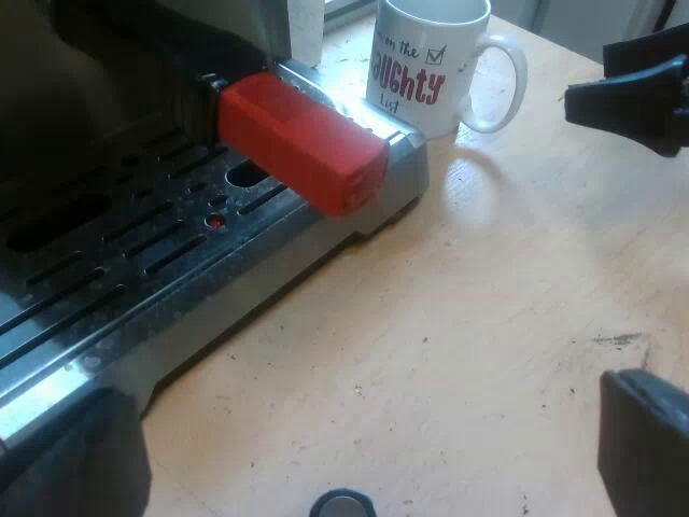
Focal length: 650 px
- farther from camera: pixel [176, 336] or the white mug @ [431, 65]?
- The white mug @ [431, 65] lies farther out.
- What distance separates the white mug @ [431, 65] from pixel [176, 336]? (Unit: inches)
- Best guess: 10.7in.
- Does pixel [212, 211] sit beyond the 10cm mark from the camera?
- yes
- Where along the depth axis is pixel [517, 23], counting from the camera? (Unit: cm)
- 129.8cm.
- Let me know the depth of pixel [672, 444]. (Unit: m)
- That's 0.095m.
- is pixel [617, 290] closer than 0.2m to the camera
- no
